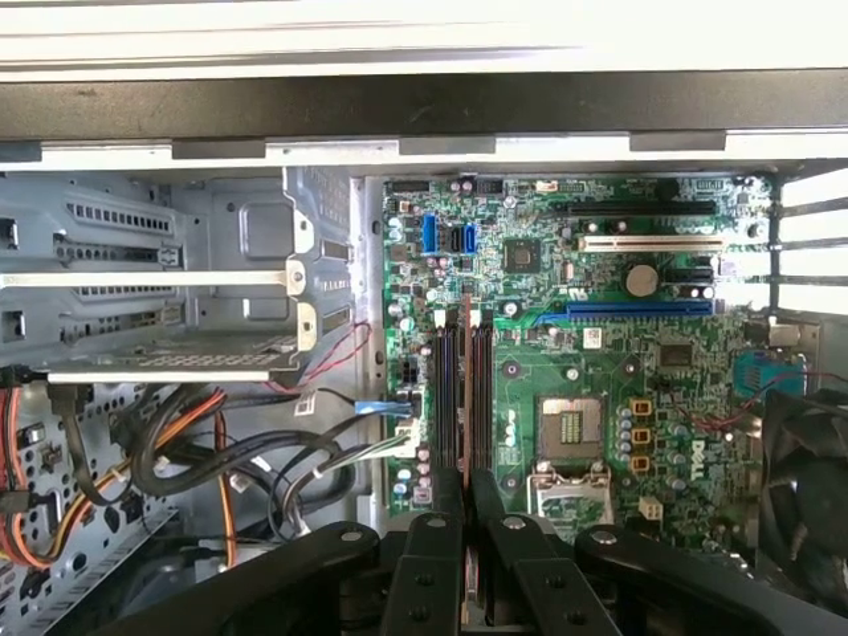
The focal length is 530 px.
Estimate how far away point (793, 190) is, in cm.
31.1
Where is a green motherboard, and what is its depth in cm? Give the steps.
Pixel: (604, 292)
Edges: (388, 362), (737, 362)
Size in the image = 737 - 388 = 349 px
Real size ≈ 22.5 cm
Depth = focal length × real size / size in the image = 530 × 22.5 / 349 = 34.2 cm
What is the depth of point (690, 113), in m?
0.167
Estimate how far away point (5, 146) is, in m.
0.174
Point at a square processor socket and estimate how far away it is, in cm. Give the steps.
Pixel: (570, 423)
Edges: (537, 429), (600, 429)
Size in the image = 600 - 537 = 63 px
Real size ≈ 4.1 cm
Depth = focal length × real size / size in the image = 530 × 4.1 / 63 = 34.5 cm
